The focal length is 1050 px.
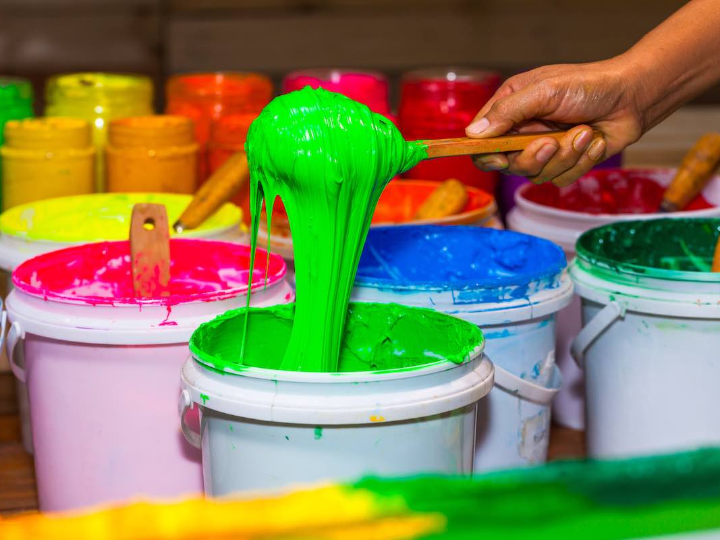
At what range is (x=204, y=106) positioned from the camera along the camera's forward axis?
10.0ft

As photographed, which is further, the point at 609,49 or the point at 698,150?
the point at 609,49

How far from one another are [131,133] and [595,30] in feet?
11.3

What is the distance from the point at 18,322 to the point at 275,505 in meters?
1.21

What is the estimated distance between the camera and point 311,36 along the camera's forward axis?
543 centimetres

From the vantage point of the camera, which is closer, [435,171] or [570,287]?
[570,287]

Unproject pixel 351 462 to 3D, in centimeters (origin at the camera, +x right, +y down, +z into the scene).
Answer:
(-1, 27, 148)

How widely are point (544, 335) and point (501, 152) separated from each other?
14.4 inches

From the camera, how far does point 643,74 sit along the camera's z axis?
80.9 inches

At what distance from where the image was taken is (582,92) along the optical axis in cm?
200

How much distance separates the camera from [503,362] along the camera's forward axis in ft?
6.50

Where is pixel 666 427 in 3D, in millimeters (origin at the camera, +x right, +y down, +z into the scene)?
(601, 309, 2058)

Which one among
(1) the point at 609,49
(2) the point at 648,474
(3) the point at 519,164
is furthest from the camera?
(1) the point at 609,49

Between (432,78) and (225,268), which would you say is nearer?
(225,268)

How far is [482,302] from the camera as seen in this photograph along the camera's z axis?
1922 mm

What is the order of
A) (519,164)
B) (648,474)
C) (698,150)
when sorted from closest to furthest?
(648,474) < (519,164) < (698,150)

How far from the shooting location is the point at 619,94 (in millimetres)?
2032

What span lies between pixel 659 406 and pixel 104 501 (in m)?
1.06

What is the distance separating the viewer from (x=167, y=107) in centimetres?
318

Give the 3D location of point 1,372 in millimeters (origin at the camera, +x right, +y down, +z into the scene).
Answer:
(-889, 254, 2615)

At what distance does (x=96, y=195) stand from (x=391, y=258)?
729mm

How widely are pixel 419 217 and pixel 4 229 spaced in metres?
0.94

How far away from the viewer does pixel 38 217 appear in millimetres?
2372
